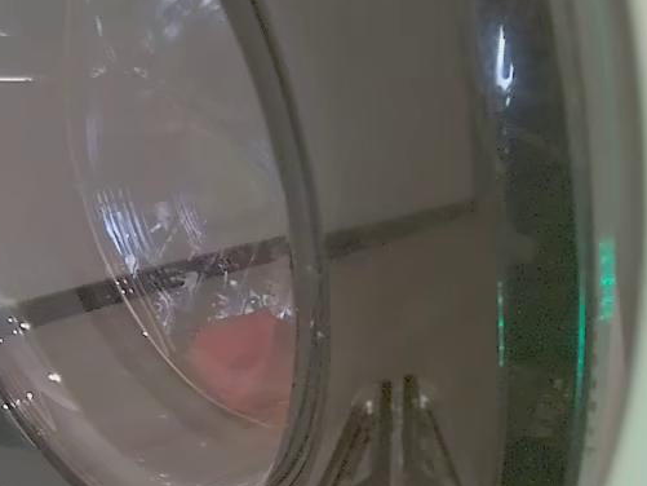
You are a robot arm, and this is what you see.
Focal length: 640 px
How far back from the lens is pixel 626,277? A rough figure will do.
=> Maybe 11 cm.
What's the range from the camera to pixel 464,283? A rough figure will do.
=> 12 cm, roughly.
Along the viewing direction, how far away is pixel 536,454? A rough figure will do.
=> Roughly 12 cm from the viewpoint.
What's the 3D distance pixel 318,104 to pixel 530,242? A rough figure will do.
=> Just about 5 cm.
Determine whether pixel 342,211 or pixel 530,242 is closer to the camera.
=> The nearer one is pixel 530,242.
